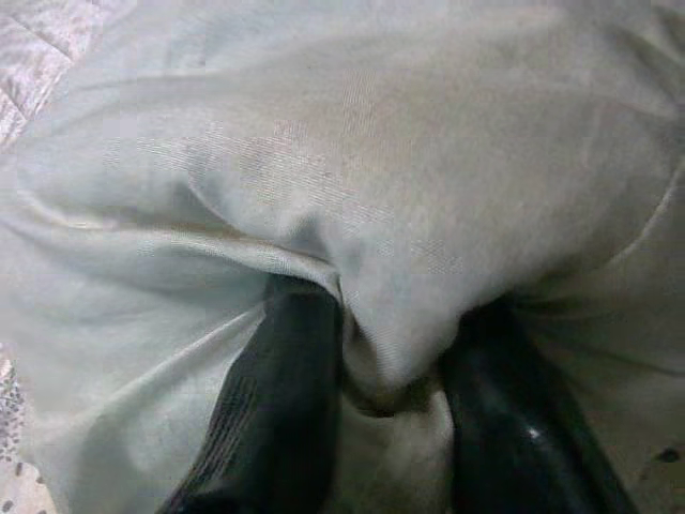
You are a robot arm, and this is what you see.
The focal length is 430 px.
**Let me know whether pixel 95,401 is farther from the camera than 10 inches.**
no

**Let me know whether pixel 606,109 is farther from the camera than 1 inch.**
yes

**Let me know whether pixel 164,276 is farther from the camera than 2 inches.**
yes

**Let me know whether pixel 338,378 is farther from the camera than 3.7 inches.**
no

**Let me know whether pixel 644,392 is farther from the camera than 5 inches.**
no

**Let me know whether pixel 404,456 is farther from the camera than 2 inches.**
yes

